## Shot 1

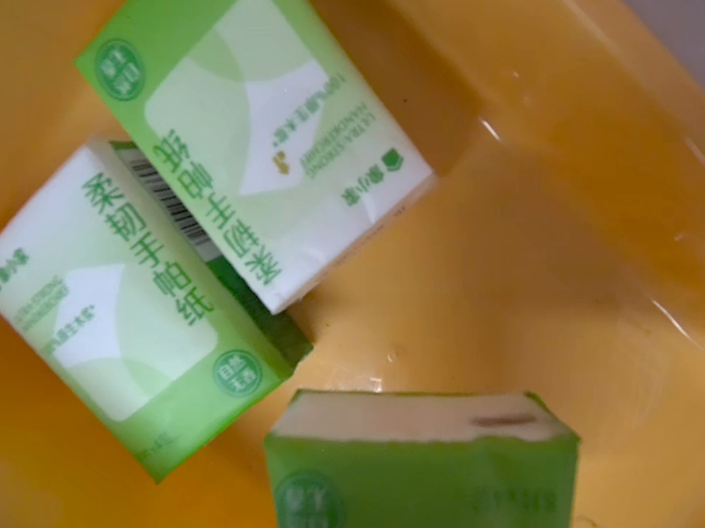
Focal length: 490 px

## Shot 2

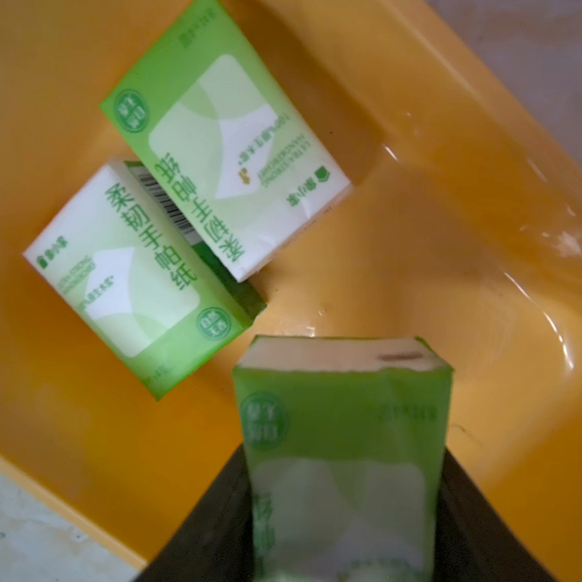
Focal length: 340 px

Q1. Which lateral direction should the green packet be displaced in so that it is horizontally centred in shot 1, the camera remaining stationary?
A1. right

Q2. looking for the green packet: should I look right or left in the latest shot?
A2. left

